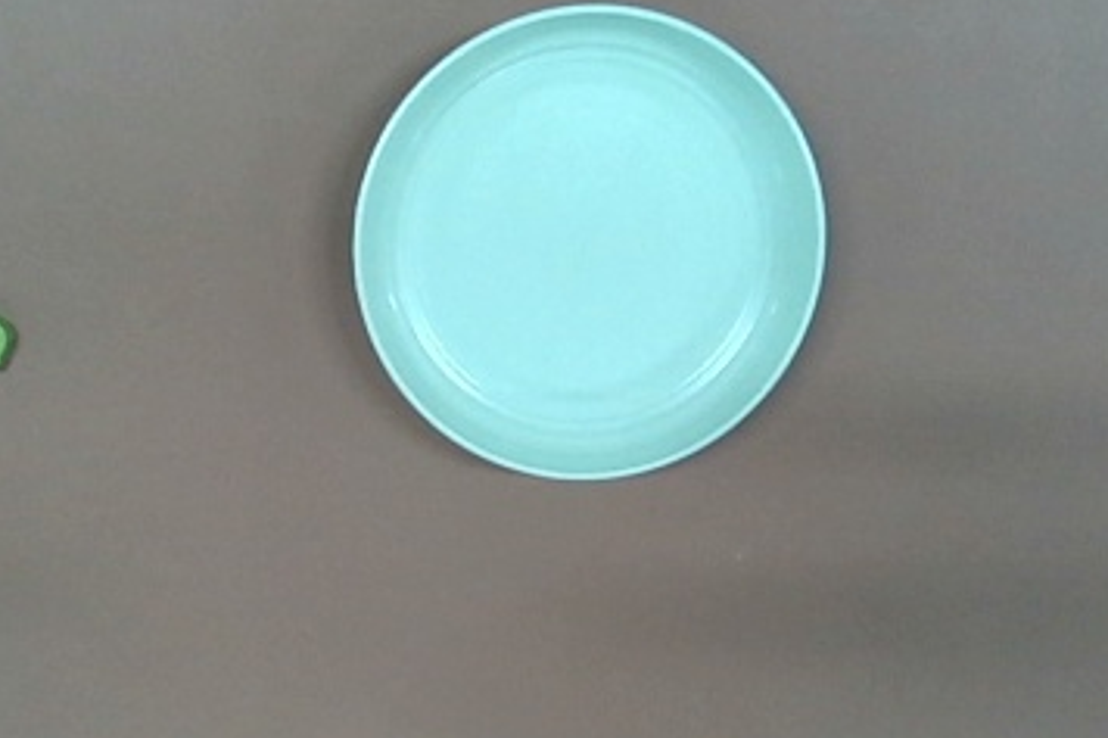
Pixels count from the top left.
The range from the camera to the blue plate located at (589,235) is 527 mm.
To fit around the blue plate located at (589,235), the fingers should spread 197 mm.
